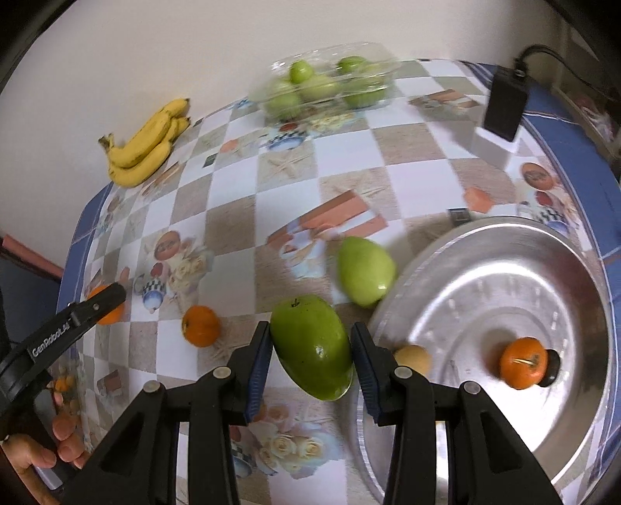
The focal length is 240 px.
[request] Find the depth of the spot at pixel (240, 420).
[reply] Roughly 6.4 centimeters.
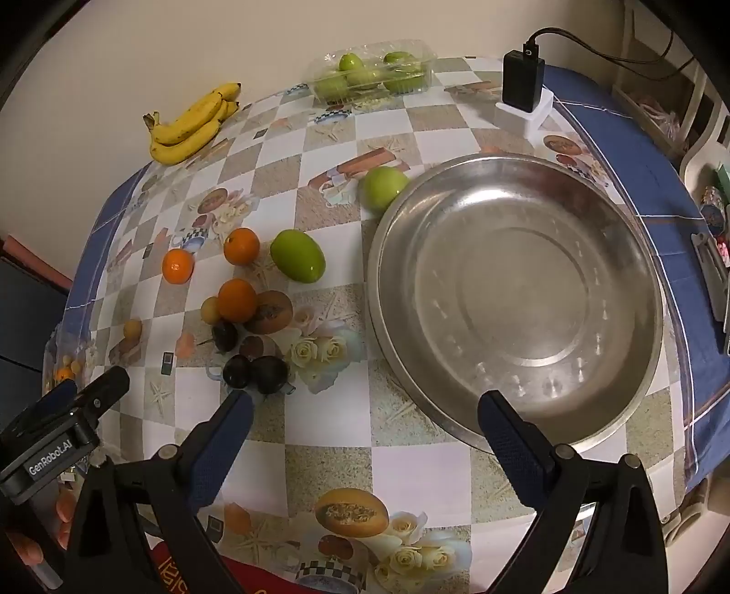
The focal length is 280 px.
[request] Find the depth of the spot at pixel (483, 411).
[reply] Roughly 9.6 centimeters.
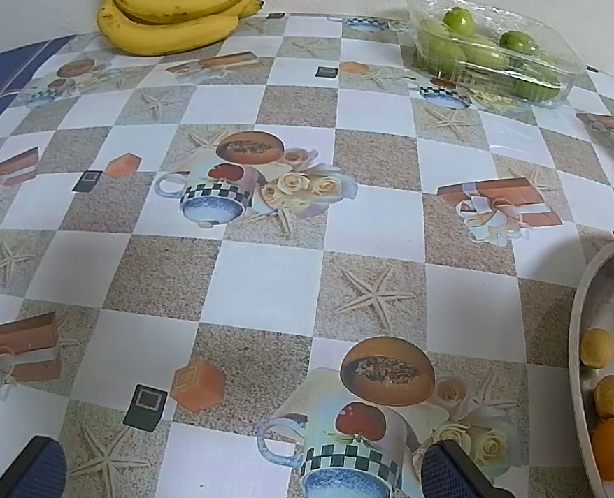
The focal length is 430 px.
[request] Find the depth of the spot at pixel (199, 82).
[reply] Roughly 39.3 centimeters.
